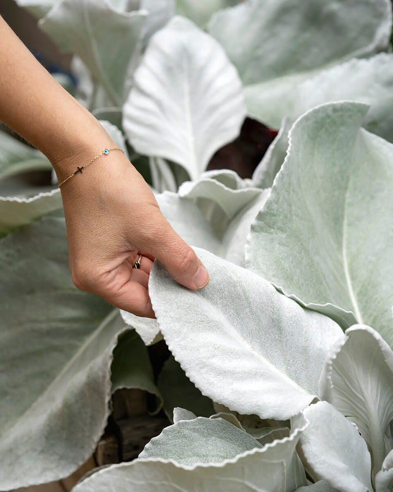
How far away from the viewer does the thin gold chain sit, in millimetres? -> 586 millimetres
